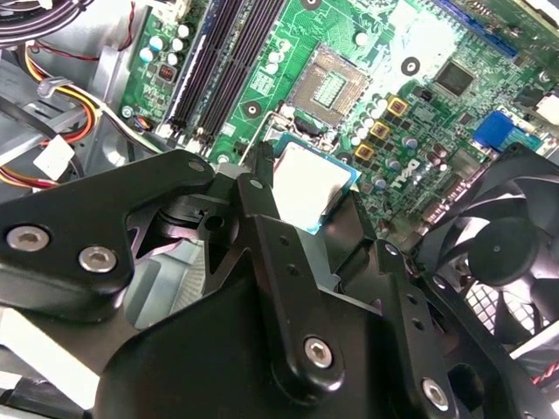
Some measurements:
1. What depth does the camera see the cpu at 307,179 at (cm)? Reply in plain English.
The cpu at 307,179 appears at a camera distance of 14.8 cm.
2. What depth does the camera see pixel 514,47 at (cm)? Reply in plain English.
Pixel 514,47 appears at a camera distance of 19.4 cm.
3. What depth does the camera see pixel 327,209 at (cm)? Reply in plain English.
Pixel 327,209 appears at a camera distance of 15.6 cm.
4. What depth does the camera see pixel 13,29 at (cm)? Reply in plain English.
Pixel 13,29 appears at a camera distance of 15.9 cm.
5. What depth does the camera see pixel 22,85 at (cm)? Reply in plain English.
Pixel 22,85 appears at a camera distance of 20.7 cm.
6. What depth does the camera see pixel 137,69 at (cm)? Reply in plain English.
Pixel 137,69 appears at a camera distance of 22.2 cm.
